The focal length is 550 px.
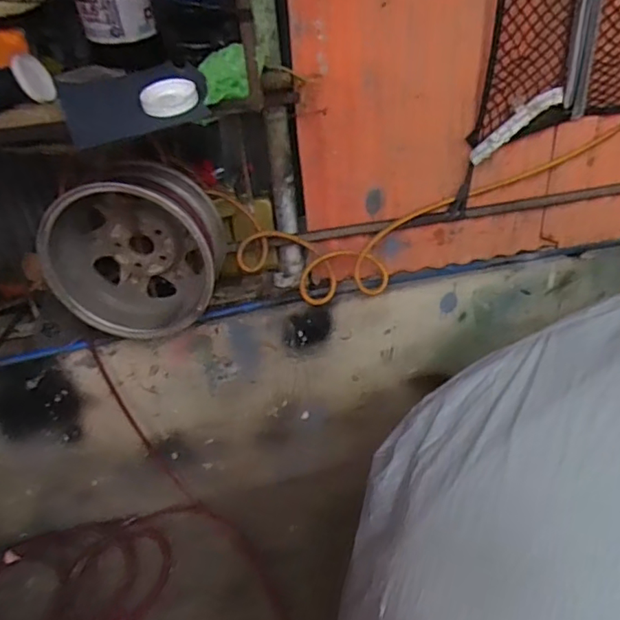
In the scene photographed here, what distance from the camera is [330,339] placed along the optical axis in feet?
5.244

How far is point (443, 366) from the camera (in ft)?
5.672

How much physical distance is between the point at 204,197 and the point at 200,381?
1.830 feet

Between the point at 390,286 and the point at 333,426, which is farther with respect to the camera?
the point at 333,426

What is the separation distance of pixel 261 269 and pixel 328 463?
0.720m

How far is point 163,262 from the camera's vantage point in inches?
54.31

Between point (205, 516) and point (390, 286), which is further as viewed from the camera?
point (205, 516)

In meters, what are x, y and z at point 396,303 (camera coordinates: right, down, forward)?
(0.250, -0.018, 1.587)

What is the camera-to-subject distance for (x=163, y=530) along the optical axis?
1834 mm

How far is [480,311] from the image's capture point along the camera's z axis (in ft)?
5.409

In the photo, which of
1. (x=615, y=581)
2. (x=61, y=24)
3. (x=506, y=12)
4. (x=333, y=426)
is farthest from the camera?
(x=333, y=426)

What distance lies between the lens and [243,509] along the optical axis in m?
1.838

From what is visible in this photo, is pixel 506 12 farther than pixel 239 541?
No

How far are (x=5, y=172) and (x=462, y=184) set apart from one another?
44.48 inches

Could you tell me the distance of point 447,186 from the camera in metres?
1.493

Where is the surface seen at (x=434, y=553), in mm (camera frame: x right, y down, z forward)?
(177, 345, 767)

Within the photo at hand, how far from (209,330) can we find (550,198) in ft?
3.452

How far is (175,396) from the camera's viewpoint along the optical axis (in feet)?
5.306

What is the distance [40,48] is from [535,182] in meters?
1.276

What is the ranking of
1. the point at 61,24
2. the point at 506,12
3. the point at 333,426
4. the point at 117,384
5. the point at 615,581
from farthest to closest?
the point at 333,426, the point at 117,384, the point at 506,12, the point at 61,24, the point at 615,581

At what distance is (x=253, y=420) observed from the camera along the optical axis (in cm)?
171.8

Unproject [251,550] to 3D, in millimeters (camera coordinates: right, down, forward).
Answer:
(-191, 781, 1770)

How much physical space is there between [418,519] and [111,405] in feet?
3.489
